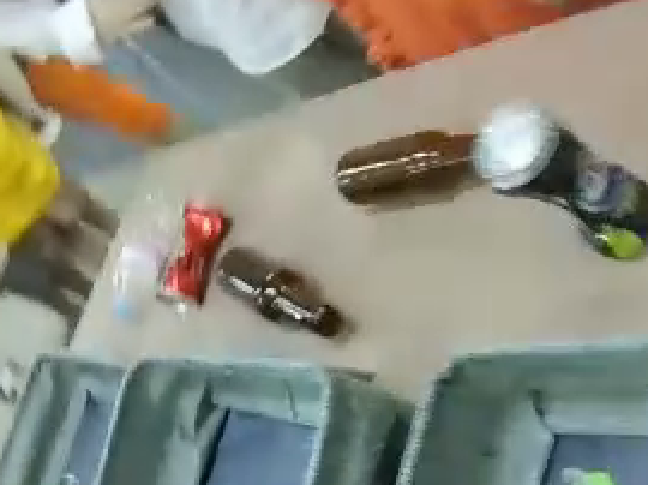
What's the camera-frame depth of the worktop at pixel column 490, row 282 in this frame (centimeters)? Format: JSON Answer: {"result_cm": 65.5}
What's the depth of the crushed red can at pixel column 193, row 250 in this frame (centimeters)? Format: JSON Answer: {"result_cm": 99.6}
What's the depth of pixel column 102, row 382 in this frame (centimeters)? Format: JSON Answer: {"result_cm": 103.8}
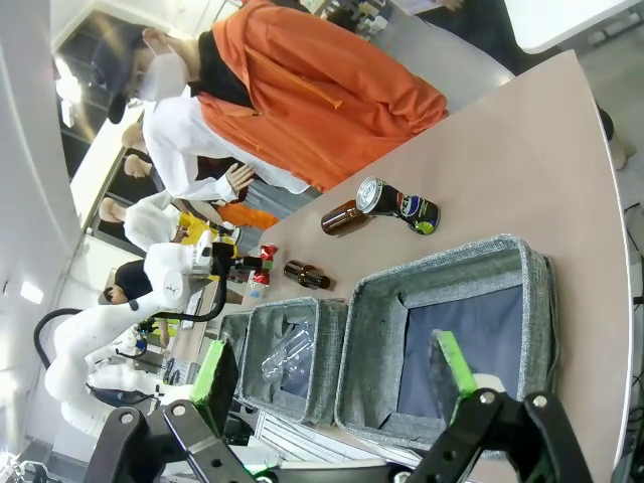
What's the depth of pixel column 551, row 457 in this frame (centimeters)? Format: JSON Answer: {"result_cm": 6.7}
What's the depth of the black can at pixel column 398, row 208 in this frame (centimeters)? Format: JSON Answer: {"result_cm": 54.0}
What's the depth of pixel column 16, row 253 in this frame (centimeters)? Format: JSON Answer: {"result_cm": 274.9}
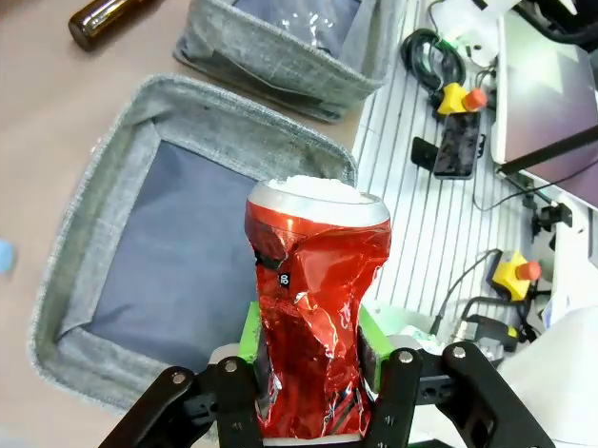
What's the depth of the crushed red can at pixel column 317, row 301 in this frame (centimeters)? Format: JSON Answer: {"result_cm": 11.7}
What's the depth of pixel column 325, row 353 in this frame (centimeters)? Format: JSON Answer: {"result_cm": 11.3}
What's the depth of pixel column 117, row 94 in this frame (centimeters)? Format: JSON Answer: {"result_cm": 32.9}
